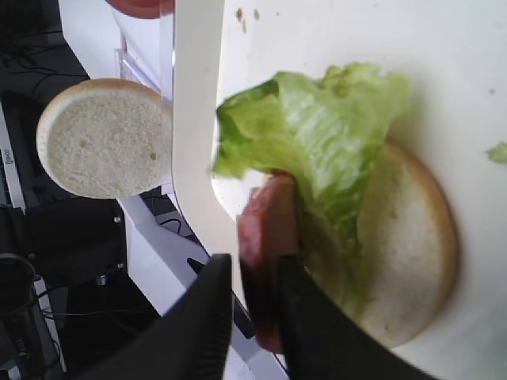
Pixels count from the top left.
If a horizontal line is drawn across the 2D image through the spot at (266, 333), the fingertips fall above it.
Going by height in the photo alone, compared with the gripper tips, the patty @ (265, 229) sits higher.
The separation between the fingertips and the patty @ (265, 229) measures 2 cm.
